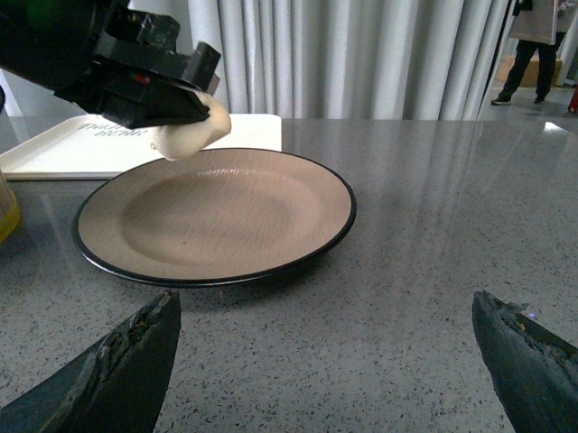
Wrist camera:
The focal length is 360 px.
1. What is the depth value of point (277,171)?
Roughly 0.373 m.
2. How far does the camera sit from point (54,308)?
Roughly 0.254 m.
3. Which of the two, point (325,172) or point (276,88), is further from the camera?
Point (276,88).
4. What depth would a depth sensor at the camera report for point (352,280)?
Roughly 0.284 m.
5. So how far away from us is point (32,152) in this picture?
Roughly 0.525 m.
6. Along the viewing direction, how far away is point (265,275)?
Roughly 0.218 m.
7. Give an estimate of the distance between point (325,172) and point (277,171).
Roughly 0.052 m.
